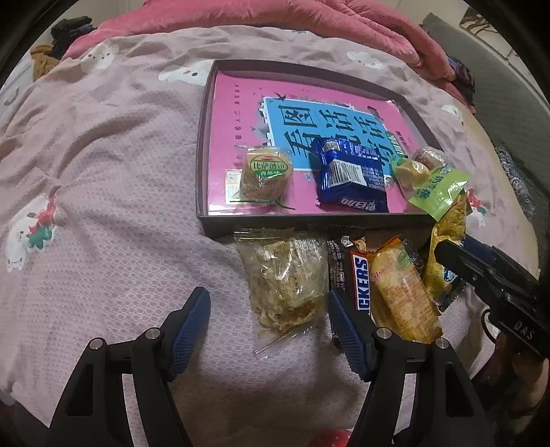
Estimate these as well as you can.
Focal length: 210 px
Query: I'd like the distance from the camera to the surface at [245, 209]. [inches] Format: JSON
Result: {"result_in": 5.9}
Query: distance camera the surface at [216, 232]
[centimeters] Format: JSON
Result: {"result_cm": 12.7}
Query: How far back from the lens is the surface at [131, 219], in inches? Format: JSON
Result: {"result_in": 4.6}
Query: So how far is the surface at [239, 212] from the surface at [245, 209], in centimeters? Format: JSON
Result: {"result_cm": 0.5}
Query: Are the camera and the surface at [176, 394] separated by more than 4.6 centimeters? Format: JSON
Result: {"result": true}
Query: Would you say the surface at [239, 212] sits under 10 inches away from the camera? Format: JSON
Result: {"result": true}
